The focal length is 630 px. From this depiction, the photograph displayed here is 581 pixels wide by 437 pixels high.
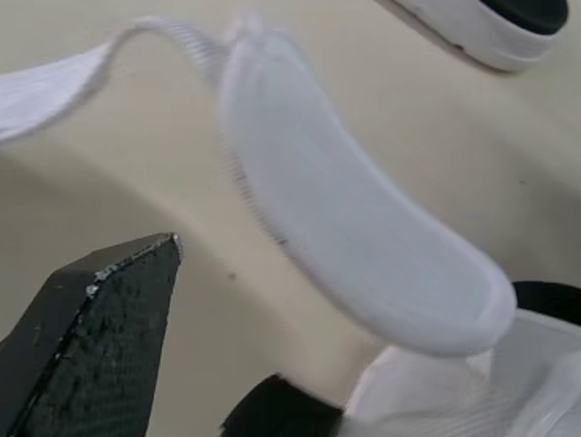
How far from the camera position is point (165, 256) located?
98 mm

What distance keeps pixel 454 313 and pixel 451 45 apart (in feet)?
0.631

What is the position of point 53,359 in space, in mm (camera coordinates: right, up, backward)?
(-24, -14, -65)

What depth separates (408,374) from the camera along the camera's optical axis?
0.468ft

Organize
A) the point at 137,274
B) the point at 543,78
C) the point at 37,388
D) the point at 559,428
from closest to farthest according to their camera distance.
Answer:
the point at 37,388, the point at 137,274, the point at 559,428, the point at 543,78

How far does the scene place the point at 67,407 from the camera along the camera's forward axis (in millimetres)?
66

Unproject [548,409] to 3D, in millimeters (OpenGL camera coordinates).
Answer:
(53, -39, -124)

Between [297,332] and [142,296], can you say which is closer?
[142,296]

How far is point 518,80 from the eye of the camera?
0.288 meters

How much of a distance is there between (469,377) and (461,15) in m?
0.179

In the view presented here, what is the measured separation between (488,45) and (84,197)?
195 millimetres

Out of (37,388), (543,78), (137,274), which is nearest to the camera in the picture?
(37,388)

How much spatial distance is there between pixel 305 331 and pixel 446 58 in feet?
0.533

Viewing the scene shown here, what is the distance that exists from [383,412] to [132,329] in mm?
70

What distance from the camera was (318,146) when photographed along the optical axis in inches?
4.75

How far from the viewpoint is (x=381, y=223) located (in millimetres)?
121

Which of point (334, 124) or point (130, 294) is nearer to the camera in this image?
point (130, 294)

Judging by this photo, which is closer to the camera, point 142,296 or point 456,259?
point 142,296

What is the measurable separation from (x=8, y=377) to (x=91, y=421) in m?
0.011

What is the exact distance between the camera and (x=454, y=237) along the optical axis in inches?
5.04

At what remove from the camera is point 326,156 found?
0.121 m

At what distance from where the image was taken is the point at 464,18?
0.865ft

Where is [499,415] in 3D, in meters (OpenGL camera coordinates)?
(0.043, -0.040, -0.125)
